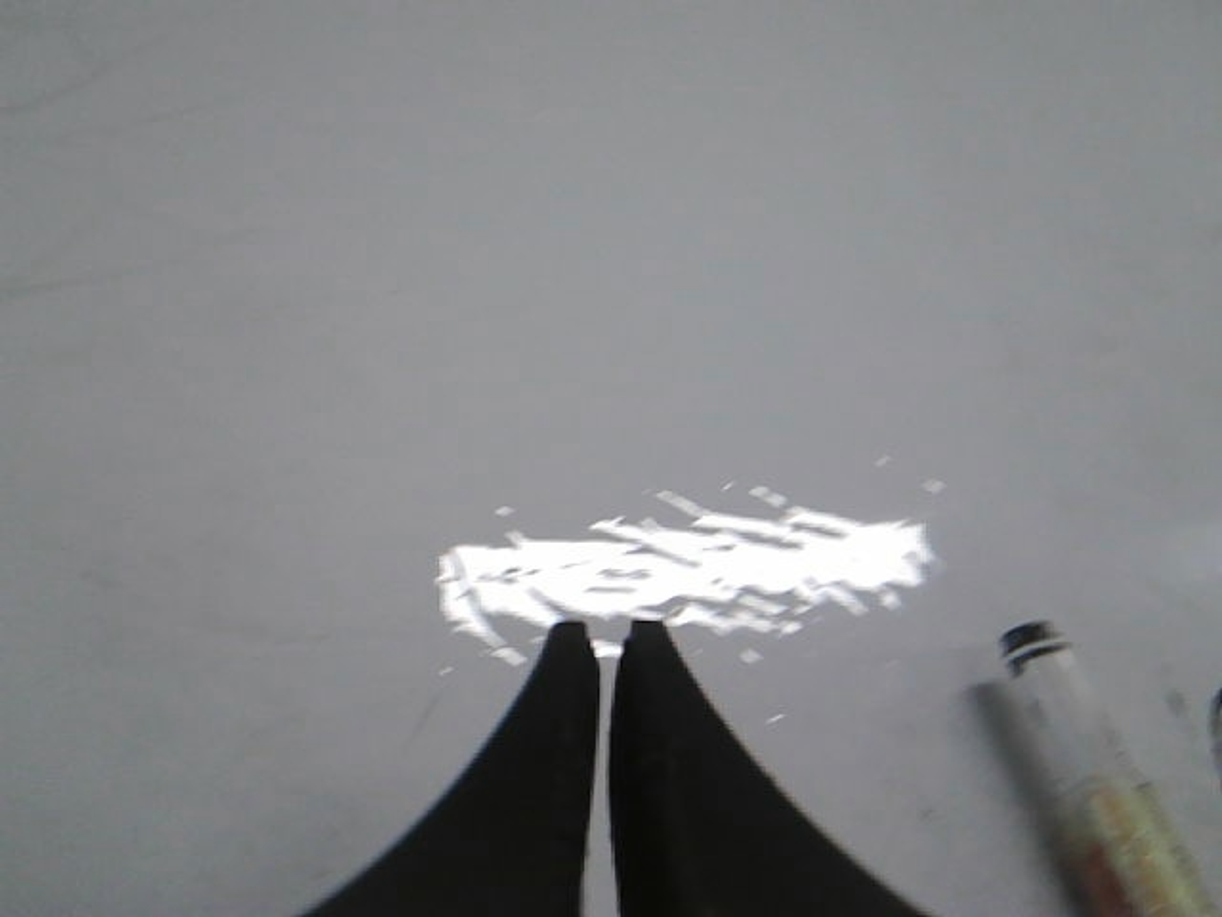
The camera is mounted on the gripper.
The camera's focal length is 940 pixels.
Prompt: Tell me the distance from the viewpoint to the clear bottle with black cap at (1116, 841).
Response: 0.216 m from the camera.

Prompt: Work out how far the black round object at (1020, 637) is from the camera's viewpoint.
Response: Somewhere near 0.243 m.

